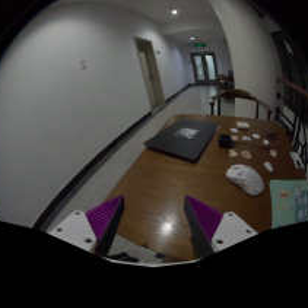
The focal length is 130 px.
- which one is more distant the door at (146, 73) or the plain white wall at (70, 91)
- That's the door.
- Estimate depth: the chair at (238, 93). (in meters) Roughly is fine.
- 1.03 meters.
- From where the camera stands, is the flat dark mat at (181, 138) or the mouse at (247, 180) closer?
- Closer: the mouse
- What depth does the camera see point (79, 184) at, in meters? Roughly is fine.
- 1.65 meters, roughly.
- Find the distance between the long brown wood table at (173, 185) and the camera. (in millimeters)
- 341 millimeters or so.
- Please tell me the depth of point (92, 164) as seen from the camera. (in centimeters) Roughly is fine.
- The depth is 187 centimeters.
